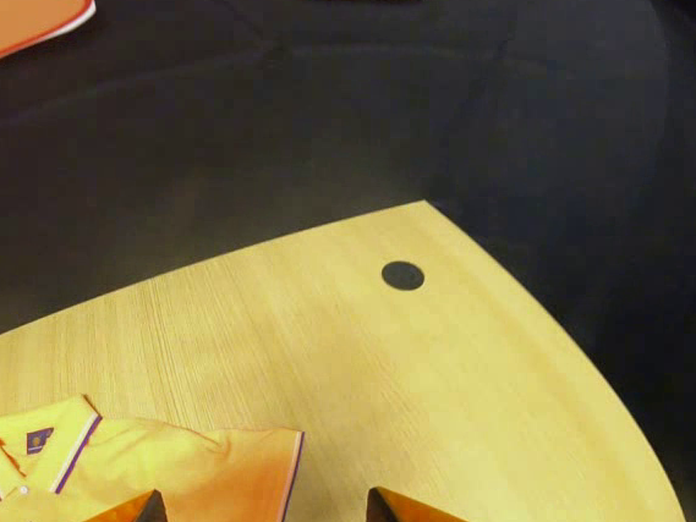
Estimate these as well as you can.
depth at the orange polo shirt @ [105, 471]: 25.9 cm
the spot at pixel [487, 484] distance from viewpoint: 26.9 cm
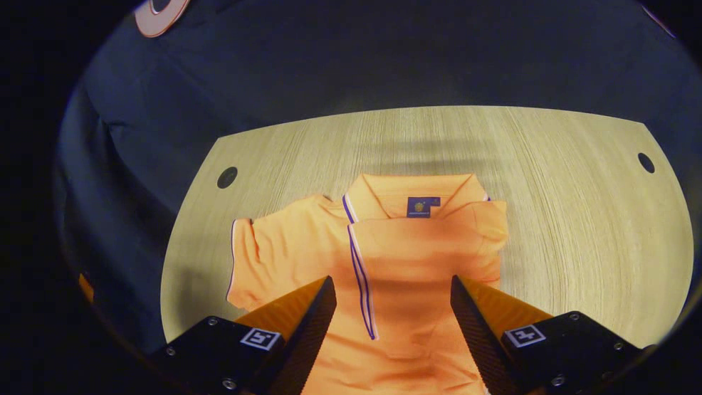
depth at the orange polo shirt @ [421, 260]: 22.2 cm
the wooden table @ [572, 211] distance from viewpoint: 19.0 cm
